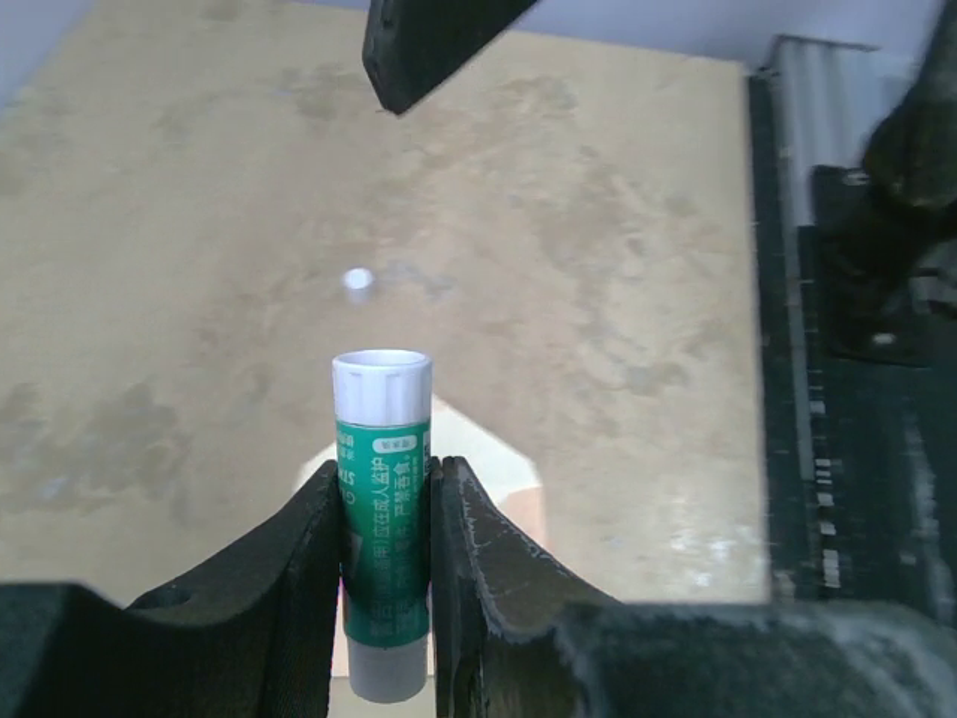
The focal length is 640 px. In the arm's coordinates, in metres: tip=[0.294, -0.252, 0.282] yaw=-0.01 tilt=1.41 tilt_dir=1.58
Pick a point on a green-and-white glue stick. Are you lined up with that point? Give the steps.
Green-and-white glue stick: at (382, 374)
Going straight down, the gripper lands at: (398, 470)
Error right in the picture: about 0.000 m
Error up in the picture: about 0.004 m
Picture right, in the arm's axes = (cos(yaw), sin(yaw)) = (cos(-0.01), sin(-0.01)) = (1.000, -0.010)
Picture up, in the arm's axes = (-sin(yaw), cos(yaw)) = (0.010, 1.000)
Move = error right * picture right + error up * picture up = 0.000 * (1.000, -0.010) + 0.004 * (0.010, 1.000) = (0.000, 0.004) m
Goal = tip + move = (0.294, -0.252) + (0.000, 0.004) = (0.294, -0.248) m
Length of the move = sqrt(0.000^2 + 0.004^2) = 0.004 m
Lined up (within 0.02 m)? 0.004 < 0.02, so yes
